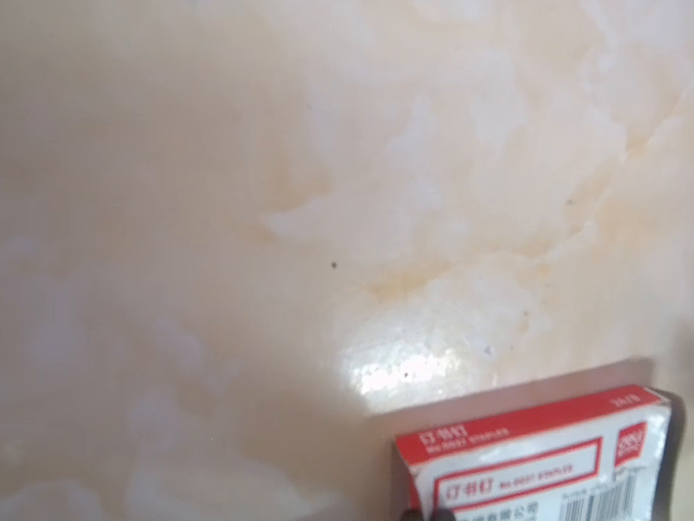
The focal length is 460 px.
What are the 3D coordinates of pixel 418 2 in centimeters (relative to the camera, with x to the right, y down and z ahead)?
(1.3, -4.1, 7.9)

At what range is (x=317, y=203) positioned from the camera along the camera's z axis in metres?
0.082

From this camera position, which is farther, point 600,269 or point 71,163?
point 600,269

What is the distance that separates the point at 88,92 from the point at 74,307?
0.095ft

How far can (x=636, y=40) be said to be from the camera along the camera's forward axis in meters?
0.091

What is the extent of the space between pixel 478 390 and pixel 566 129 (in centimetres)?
5.6

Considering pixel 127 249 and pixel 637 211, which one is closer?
pixel 127 249

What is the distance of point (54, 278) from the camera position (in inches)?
2.96

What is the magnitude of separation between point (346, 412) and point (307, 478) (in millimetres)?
14

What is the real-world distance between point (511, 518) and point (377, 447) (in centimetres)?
3.4

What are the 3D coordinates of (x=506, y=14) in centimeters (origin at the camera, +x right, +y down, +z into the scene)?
(3.0, -4.3, 8.3)

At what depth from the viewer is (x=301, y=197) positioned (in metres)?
0.081

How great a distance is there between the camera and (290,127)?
0.257ft

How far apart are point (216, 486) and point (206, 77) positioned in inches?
2.58

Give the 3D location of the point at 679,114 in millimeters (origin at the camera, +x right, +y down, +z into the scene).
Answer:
(79, -33, 98)

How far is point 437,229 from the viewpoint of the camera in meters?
0.088

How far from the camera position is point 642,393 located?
105 millimetres

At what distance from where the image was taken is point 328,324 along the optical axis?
0.087 metres

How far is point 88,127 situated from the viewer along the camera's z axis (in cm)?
7.2
